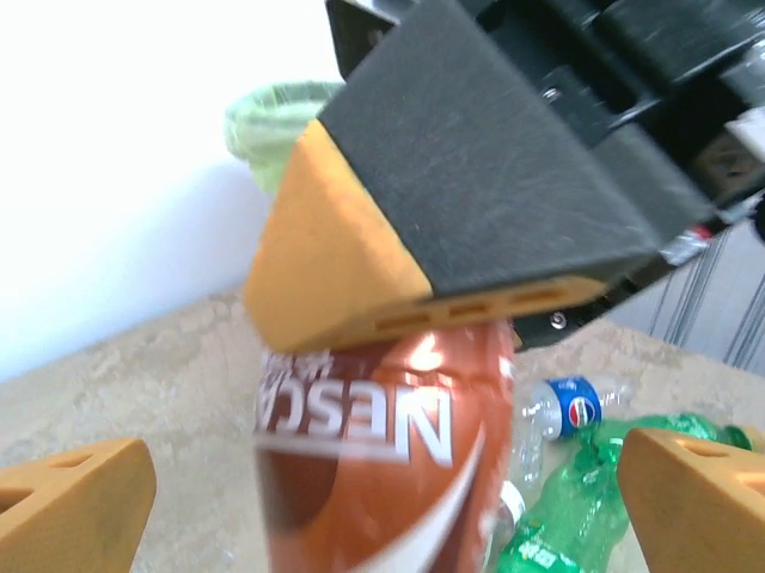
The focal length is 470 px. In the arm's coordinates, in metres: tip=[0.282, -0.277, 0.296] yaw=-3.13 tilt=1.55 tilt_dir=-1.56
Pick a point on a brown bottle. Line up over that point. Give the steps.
Brown bottle: at (384, 438)
Spot straight below the gripper: (381, 453)
Gap right in the image: about 0.000 m
Gap up in the image: about -0.006 m (measured in the arm's xy plane; from this camera angle, the point appears above the landing spot)
Image right, in the arm's axes = (cos(yaw), sin(yaw)) = (cos(-3.13), sin(-3.13)) = (-1.000, -0.012)
Image up, in the arm's axes = (-sin(yaw), cos(yaw)) = (0.012, -1.000)
Move = gap right * image right + gap up * image up = 0.000 * (-1.000, -0.012) + (-0.006) * (0.012, -1.000) = (0.000, 0.006) m
New position = tip + move = (0.282, -0.277) + (0.000, 0.006) = (0.282, -0.271) m
Distance to move = sqrt(0.000^2 + 0.006^2) = 0.006 m
Lined up to begin with (within 0.02 m)? 0.006 < 0.02, so yes
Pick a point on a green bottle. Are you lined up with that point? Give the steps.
Green bottle: at (569, 531)
Spot straight below the gripper: (381, 453)
Gap right in the image: about 0.133 m
Gap up in the image: about 0.140 m (measured in the arm's xy plane; from this camera angle, the point appears below the landing spot)
Image right, in the arm's axes = (cos(yaw), sin(yaw)) = (cos(-3.13), sin(-3.13)) = (-1.000, -0.012)
Image up, in the arm's axes = (-sin(yaw), cos(yaw)) = (0.012, -1.000)
Move = gap right * image right + gap up * image up = 0.133 * (-1.000, -0.012) + 0.140 * (0.012, -1.000) = (-0.131, -0.142) m
New position = tip + move = (0.282, -0.277) + (-0.131, -0.142) = (0.151, -0.419) m
Distance to move = sqrt((-0.131)^2 + (-0.142)^2) = 0.193 m
Lined up (within 0.02 m)? 0.193 >= 0.02, so no
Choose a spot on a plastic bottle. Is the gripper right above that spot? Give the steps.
Plastic bottle: at (556, 406)
Spot straight below the gripper: (381, 453)
Gap right in the image: about 0.165 m
Gap up in the image: about 0.267 m
Image right, in the arm's axes = (cos(yaw), sin(yaw)) = (cos(-3.13), sin(-3.13)) = (-1.000, -0.012)
Image up, in the arm's axes = (-sin(yaw), cos(yaw)) = (0.012, -1.000)
Move = gap right * image right + gap up * image up = 0.165 * (-1.000, -0.012) + 0.267 * (0.012, -1.000) = (-0.162, -0.269) m
New position = tip + move = (0.282, -0.277) + (-0.162, -0.269) = (0.120, -0.546) m
Distance to move = sqrt((-0.162)^2 + (-0.269)^2) = 0.314 m
Lined up (within 0.02 m)? 0.314 >= 0.02, so no
